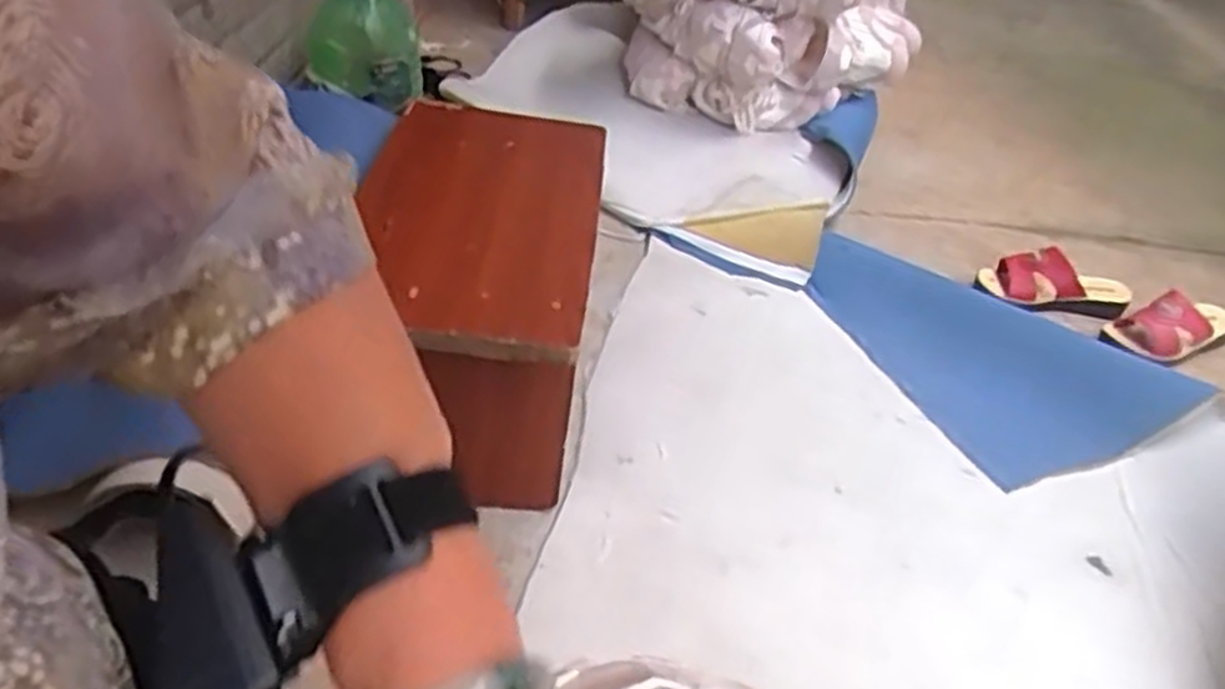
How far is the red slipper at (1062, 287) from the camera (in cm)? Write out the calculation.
Edge pixels: (976, 274), (1132, 293)
Physical size parallel to the image plane ≈ 22.2 cm
Size in pixels = √((1132 - 976)² + (293 - 274)²) = 157 px
Focal length ≈ 950 px
Depth = focal length · physical size / size in pixels = 950 · 22.2 / 157 = 134.3 cm
